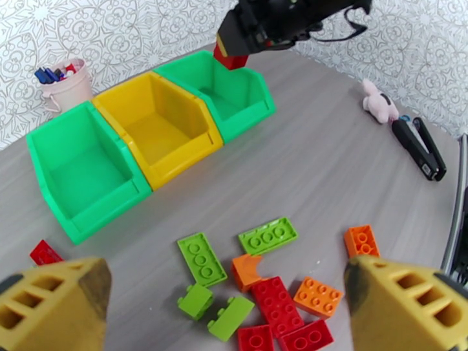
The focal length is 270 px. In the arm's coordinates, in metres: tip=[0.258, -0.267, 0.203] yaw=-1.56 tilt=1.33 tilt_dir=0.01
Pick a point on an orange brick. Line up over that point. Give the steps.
Orange brick: at (316, 298)
Spot straight below the gripper: (220, 335)
Gap right in the picture ≈ 0.097 m
Gap up in the picture ≈ 0.035 m
Picture right, in the arm's axes = (cos(yaw), sin(yaw)) = (cos(-1.56), sin(-1.56)) = (0.011, -1.000)
Picture up, in the arm's axes = (-sin(yaw), cos(yaw)) = (1.000, 0.011)
Move = gap right · picture right + gap up · picture up = 0.097 · (0.011, -1.000) + 0.035 · (1.000, 0.011) = (0.036, -0.097) m
Goal = tip + move = (0.258, -0.267) + (0.036, -0.097) = (0.294, -0.364) m
Distance to move = √(0.036² + (-0.097)²) = 0.103 m
Lined up to begin with (within 0.02 m)? 0.103 ≥ 0.02, so no
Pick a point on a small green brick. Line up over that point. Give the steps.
Small green brick: at (197, 300)
Spot straight below the gripper: (220, 335)
Gap right in the picture ≈ -0.022 m
Gap up in the picture ≈ 0.036 m
Picture right, in the arm's axes = (cos(yaw), sin(yaw)) = (cos(-1.56), sin(-1.56)) = (0.011, -1.000)
Picture up, in the arm's axes = (-sin(yaw), cos(yaw)) = (1.000, 0.011)
Move = gap right · picture right + gap up · picture up = -0.022 · (0.011, -1.000) + 0.036 · (1.000, 0.011) = (0.036, 0.022) m
Goal = tip + move = (0.258, -0.267) + (0.036, 0.022) = (0.294, -0.245) m
Distance to move = √(0.036² + 0.022²) = 0.042 m
Lined up to begin with (within 0.02 m)? 0.042 ≥ 0.02, so no
